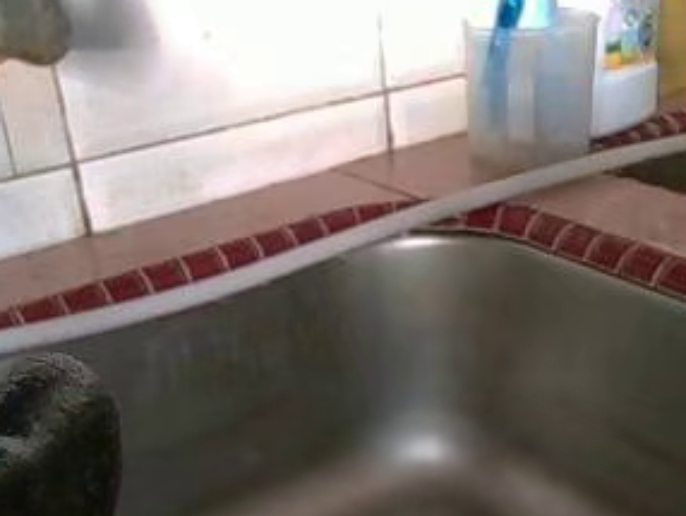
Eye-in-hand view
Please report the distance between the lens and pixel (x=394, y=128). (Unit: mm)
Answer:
Depth: 588 mm.
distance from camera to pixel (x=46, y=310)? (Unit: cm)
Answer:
I'd estimate 41.4 cm.
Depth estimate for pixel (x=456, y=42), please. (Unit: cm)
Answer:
Looks like 59.9 cm.
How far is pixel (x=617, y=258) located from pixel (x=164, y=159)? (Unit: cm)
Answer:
It comes to 23.3 cm.
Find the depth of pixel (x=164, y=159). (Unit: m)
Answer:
The depth is 0.507 m.
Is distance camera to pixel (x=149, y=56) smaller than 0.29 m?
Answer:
No.
